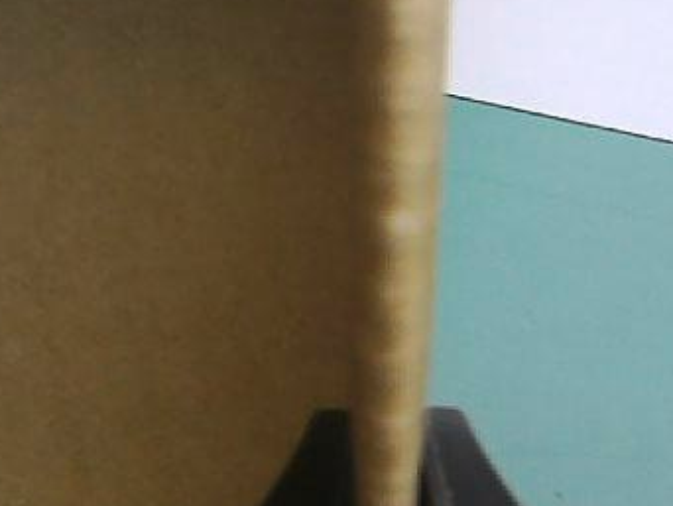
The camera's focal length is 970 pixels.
Question: Which one is closer to the lens, the spot at pixel 585,428 or the spot at pixel 113,316, in this image?
Options: the spot at pixel 585,428 | the spot at pixel 113,316
Answer: the spot at pixel 113,316

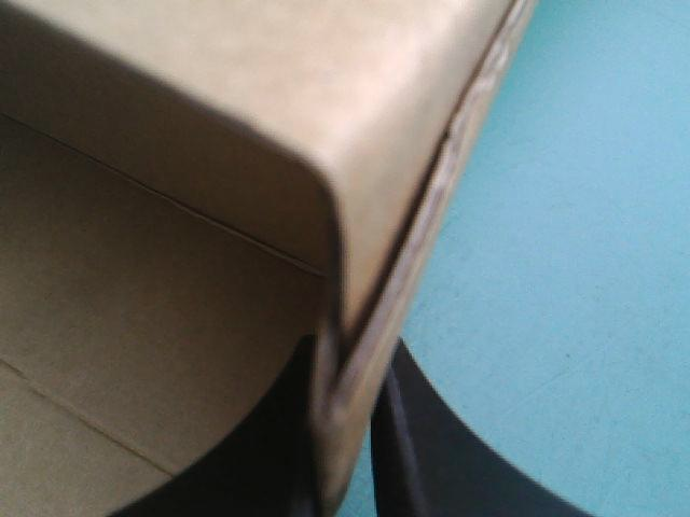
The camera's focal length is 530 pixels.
Question: Which one is closer to the lens, the spot at pixel 85,307 or the spot at pixel 422,380, in this image?
Options: the spot at pixel 85,307 | the spot at pixel 422,380
Answer: the spot at pixel 422,380

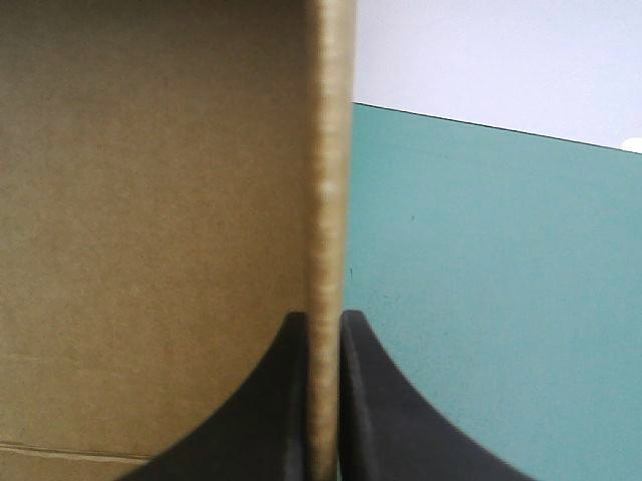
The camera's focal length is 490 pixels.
Question: Which one is closer to the lens, the spot at pixel 631,420 or the spot at pixel 375,203, in this image?
Options: the spot at pixel 631,420 | the spot at pixel 375,203
Answer: the spot at pixel 631,420

